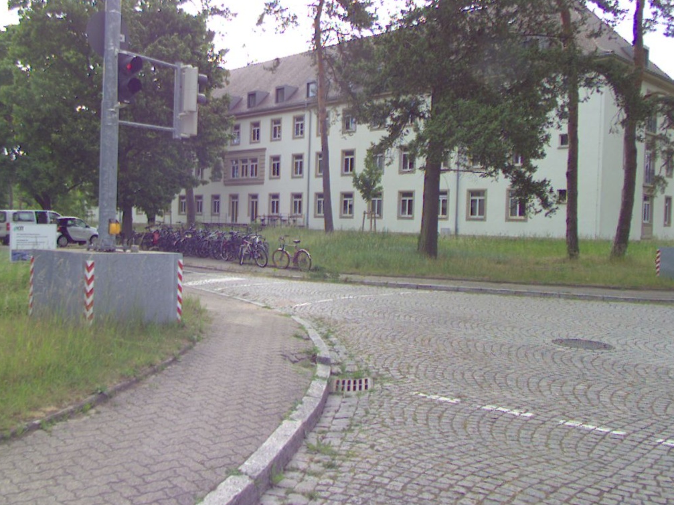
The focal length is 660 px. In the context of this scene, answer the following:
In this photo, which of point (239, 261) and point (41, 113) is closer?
point (239, 261)

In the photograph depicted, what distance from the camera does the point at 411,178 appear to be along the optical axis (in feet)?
176

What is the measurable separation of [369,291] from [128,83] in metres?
8.39

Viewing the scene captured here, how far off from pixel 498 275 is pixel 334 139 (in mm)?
40982

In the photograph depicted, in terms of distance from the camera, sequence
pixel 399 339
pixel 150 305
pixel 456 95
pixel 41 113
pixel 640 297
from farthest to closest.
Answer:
1. pixel 41 113
2. pixel 456 95
3. pixel 640 297
4. pixel 399 339
5. pixel 150 305

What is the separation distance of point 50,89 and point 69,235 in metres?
10.1

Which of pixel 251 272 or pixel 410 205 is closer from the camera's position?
pixel 251 272

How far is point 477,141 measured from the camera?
700 inches

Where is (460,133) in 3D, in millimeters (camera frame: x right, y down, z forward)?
(3019, -2899, 17597)

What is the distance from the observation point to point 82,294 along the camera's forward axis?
23.7ft

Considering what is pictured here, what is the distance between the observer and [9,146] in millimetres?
44130

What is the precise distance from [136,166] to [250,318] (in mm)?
25222

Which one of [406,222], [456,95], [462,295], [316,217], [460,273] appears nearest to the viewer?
[462,295]

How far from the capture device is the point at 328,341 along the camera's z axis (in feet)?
30.5

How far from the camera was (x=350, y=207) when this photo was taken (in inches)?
2283

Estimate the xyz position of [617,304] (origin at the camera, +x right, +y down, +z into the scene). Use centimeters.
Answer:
(557, 100, 1492)

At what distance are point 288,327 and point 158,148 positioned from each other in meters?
24.2

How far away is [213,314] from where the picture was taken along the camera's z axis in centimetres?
1010

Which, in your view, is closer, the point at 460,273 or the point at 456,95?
the point at 460,273

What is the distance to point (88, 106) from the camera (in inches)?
1010

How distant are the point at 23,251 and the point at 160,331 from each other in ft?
34.5

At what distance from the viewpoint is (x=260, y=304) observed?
12363mm

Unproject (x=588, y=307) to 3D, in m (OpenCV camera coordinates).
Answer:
(4.64, 0.99, 13.74)
